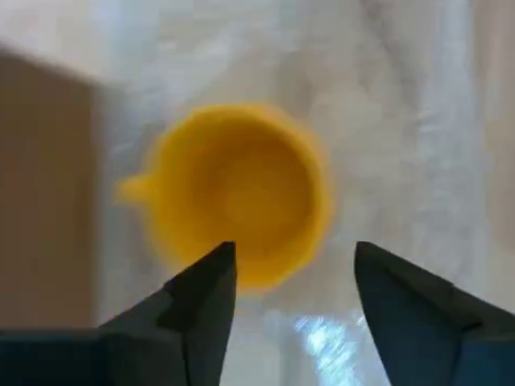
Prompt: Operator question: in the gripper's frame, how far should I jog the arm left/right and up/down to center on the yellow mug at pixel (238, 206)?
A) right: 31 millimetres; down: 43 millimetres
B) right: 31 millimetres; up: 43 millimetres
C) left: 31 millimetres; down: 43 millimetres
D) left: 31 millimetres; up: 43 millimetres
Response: C)

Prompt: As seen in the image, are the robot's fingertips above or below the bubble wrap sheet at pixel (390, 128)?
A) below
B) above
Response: A)

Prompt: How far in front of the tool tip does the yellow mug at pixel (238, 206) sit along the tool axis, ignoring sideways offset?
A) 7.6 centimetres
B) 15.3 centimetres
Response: B)

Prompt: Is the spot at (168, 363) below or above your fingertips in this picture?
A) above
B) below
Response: B)

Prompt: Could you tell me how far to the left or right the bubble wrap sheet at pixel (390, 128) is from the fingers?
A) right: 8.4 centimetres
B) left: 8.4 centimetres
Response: A)

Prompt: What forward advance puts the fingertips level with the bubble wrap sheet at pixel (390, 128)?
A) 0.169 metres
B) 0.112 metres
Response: A)

